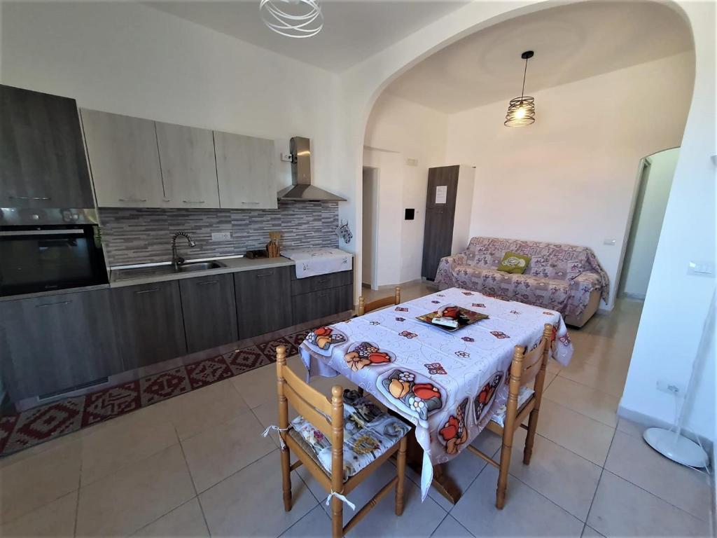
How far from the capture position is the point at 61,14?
203 cm

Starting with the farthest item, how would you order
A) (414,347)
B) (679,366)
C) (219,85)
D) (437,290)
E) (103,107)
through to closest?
(437,290) > (219,85) > (103,107) > (679,366) > (414,347)

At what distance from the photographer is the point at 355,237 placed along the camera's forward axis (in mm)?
3566

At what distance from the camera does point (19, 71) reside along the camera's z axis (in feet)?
6.43

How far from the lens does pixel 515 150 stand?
4.29 metres

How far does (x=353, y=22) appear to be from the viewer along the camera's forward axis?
244 cm

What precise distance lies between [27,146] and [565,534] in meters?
3.58

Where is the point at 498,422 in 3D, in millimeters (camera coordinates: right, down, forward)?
(681, 742, 1354)

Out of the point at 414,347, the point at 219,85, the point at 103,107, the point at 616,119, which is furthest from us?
the point at 616,119

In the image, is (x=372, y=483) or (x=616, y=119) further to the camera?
(x=616, y=119)

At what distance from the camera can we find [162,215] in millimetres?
2578

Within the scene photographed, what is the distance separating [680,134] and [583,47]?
1.52 metres

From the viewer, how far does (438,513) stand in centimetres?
134

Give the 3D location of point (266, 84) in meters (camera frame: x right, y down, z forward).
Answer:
(-0.98, -1.97, 2.98)

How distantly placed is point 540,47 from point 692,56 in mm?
1644

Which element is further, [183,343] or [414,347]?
[183,343]

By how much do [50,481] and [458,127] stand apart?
6037 mm

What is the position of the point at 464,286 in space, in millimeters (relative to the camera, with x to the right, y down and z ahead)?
(1543, 250, 4062)

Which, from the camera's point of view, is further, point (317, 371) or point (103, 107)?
point (103, 107)

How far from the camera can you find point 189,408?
201cm

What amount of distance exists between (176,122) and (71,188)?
109 cm

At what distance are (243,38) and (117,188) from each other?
73.9 inches

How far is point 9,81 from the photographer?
76.9 inches
